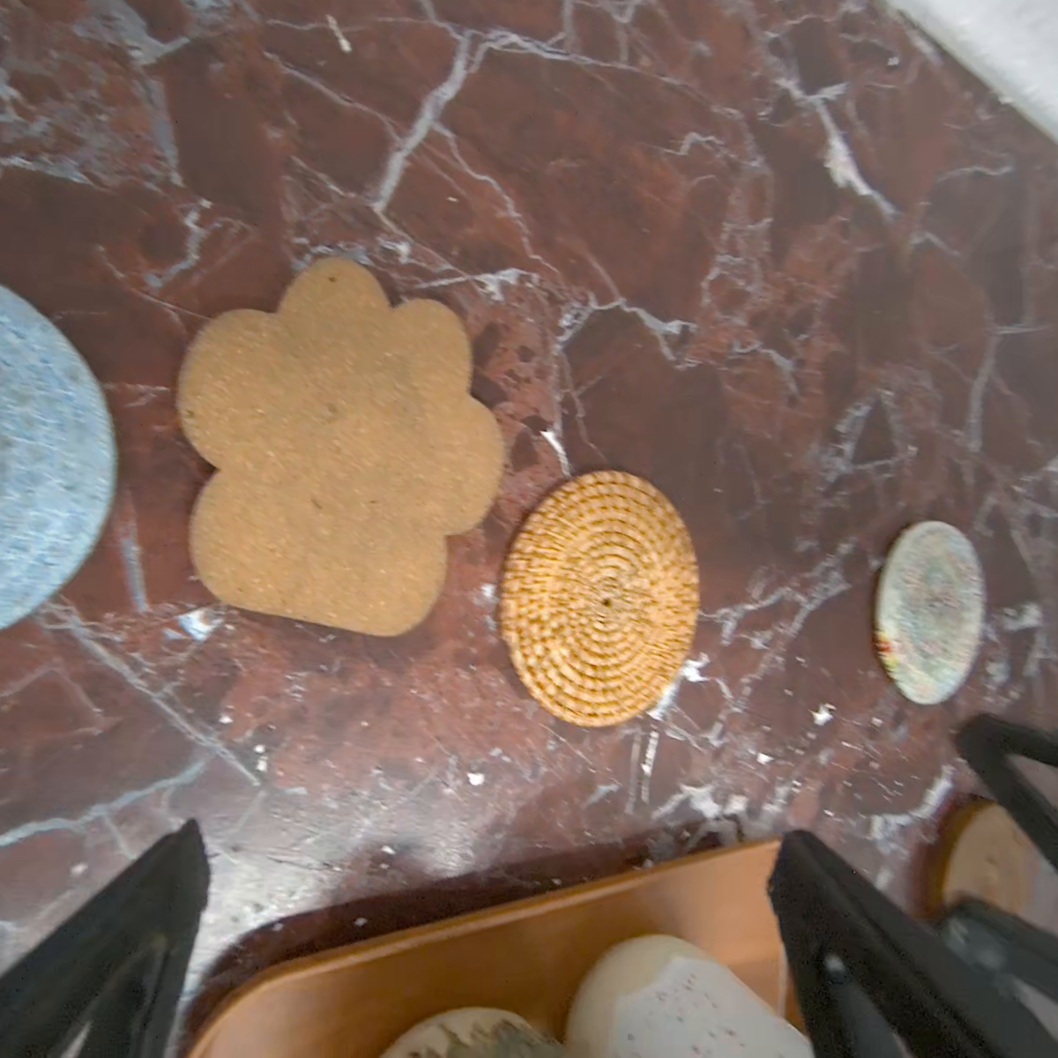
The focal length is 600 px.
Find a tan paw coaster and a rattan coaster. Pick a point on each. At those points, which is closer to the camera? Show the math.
Tan paw coaster: pixel (346, 438), depth ≈ 21.4 cm
Rattan coaster: pixel (599, 575), depth ≈ 26.6 cm
Depths: 21.4 < 26.6
Closer to the camera: tan paw coaster
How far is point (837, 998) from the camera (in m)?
0.081
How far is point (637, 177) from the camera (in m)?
0.275
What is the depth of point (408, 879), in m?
0.236
